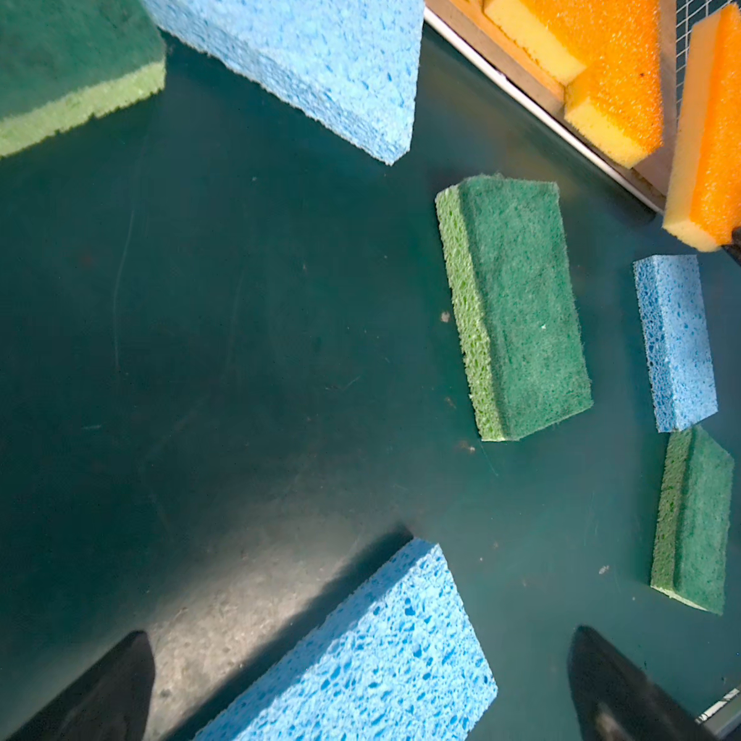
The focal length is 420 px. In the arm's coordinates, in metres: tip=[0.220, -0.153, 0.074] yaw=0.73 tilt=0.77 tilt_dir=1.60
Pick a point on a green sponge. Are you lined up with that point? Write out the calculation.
Green sponge: pixel (501, 230)
Going straight down, the gripper lands at: (267, 559)
Offset right in the image ≈ 0.101 m
Offset up in the image ≈ 0.130 m
Image right, in the arm's axes = (cos(yaw), sin(yaw)) = (cos(0.73), sin(0.73)) = (0.745, 0.667)
Image up, in the arm's axes = (-sin(yaw), cos(yaw)) = (-0.667, 0.745)
Move = offset right × image right + offset up × image up = 0.101 × (0.745, 0.667) + 0.130 × (-0.667, 0.745) = (-0.011, 0.164) m
New position = tip + move = (0.220, -0.153) + (-0.011, 0.164) = (0.209, 0.011) m
Distance to move = √((-0.011)² + 0.164²) = 0.164 m
Lined up (within 0.02 m)? 0.164 ≥ 0.02, so no
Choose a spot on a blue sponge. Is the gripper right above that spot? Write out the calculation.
Blue sponge: pixel (386, 672)
Going straight down, the gripper lands at: (267, 559)
Offset right in the image ≈ 0.042 m
Offset up in the image ≈ -0.040 m
Image right, in the arm's axes = (cos(yaw), sin(yaw)) = (cos(0.73), sin(0.73)) = (0.745, 0.667)
Image up, in the arm's axes = (-sin(yaw), cos(yaw)) = (-0.667, 0.745)
Move = offset right × image right + offset up × image up = 0.042 × (0.745, 0.667) + (-0.040) × (-0.667, 0.745) = (0.058, -0.002) m
New position = tip + move = (0.220, -0.153) + (0.058, -0.002) = (0.278, -0.155) m
Distance to move = √(0.058² + (-0.002)²) = 0.058 m
Lined up (within 0.02 m)? 0.058 ≥ 0.02, so no
